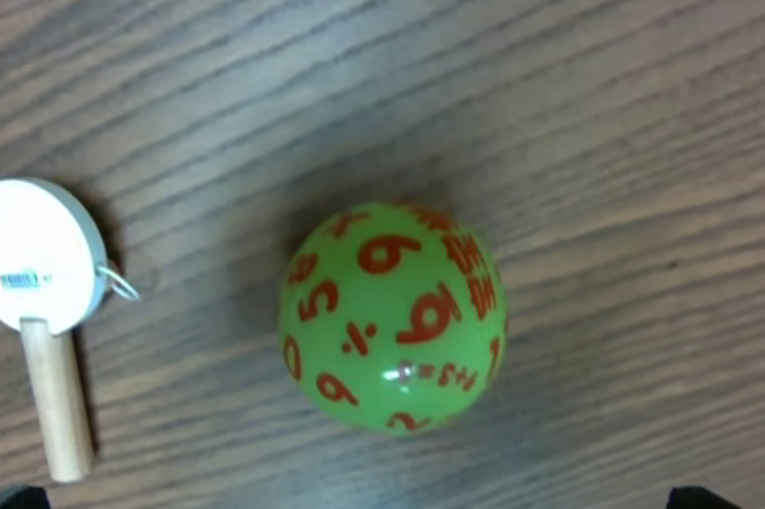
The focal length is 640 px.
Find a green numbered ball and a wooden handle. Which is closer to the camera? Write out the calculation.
Green numbered ball: pixel (394, 293), depth ≈ 15.3 cm
Wooden handle: pixel (48, 350), depth ≈ 20.7 cm
Compare the depths: 15.3 < 20.7
Closer to the camera: green numbered ball
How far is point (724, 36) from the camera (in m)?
0.200
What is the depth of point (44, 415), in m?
0.212
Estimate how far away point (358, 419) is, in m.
0.166
